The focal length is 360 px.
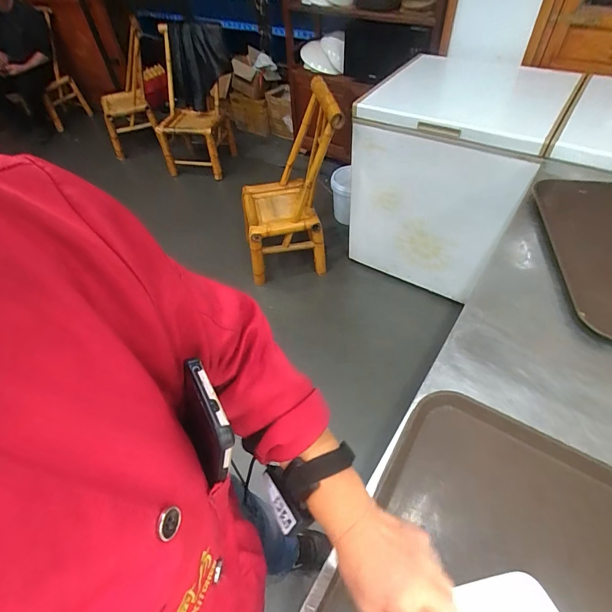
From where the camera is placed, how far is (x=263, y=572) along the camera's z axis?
1.313 feet

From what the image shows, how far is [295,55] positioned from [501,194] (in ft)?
4.773

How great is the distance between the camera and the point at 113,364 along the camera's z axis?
0.210 m

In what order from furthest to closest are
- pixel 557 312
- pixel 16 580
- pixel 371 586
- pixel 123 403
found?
pixel 557 312 > pixel 371 586 > pixel 123 403 > pixel 16 580

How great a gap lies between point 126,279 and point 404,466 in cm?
52.4

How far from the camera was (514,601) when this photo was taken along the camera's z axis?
33.2cm

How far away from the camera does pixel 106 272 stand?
22.0 centimetres

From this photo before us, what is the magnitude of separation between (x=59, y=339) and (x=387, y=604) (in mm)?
324

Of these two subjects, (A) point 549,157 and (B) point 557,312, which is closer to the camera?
(B) point 557,312

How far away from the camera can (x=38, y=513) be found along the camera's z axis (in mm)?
145

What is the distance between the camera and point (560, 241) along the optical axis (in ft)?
3.063

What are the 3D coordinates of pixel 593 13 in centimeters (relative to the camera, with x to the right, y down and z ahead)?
(117.5, -119.4, 147.7)

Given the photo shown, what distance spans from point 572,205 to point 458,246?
2.195ft

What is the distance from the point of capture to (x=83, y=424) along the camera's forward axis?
0.184 m

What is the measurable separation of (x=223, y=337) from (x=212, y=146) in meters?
2.486

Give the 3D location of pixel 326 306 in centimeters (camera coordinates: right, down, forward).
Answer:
(11.1, 0.5, 191.5)

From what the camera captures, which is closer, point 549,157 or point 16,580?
point 16,580

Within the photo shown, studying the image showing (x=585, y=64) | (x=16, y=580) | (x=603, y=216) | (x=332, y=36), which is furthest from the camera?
(x=332, y=36)

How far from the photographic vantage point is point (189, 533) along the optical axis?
223mm

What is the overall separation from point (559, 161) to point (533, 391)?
88.6 centimetres

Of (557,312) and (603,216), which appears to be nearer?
(557,312)

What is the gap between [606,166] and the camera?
1136 mm

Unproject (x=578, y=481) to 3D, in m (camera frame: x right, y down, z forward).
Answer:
(0.425, 0.274, 0.564)
